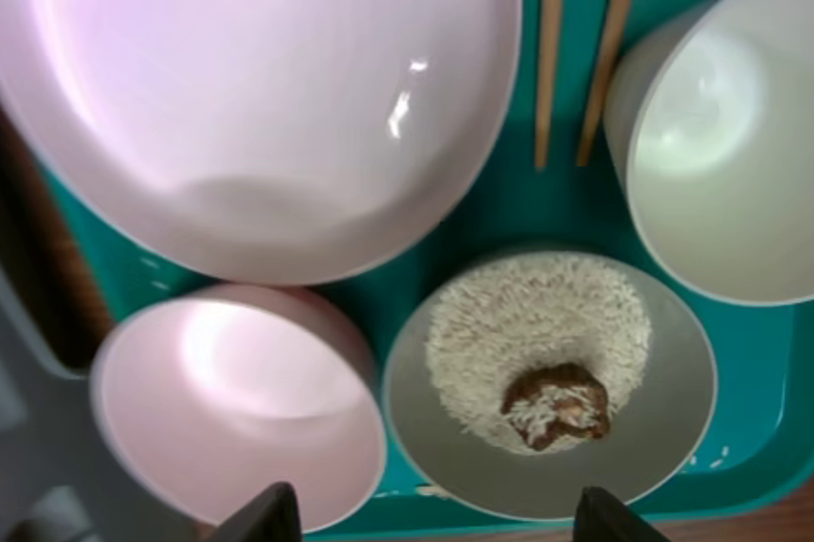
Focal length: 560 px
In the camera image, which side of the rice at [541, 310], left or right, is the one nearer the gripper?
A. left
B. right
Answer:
A. left
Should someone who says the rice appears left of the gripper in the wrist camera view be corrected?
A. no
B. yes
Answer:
B. yes
